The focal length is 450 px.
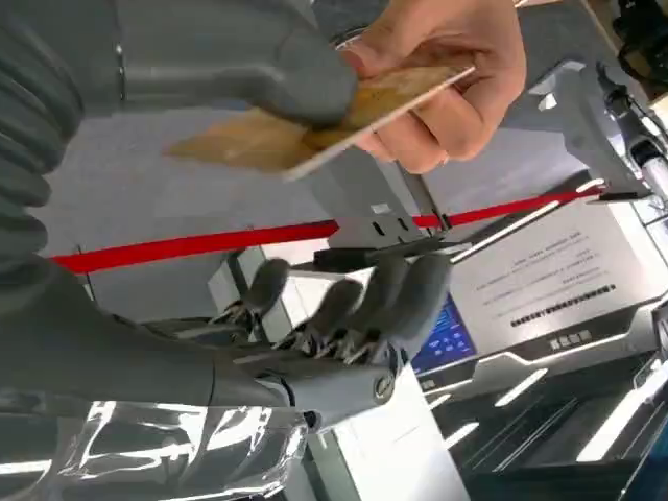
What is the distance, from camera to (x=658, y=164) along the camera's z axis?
159.7 centimetres

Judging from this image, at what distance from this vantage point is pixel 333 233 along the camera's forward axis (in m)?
1.375

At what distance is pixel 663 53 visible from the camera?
1.557 meters

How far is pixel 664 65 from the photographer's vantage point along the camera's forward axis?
5.105ft
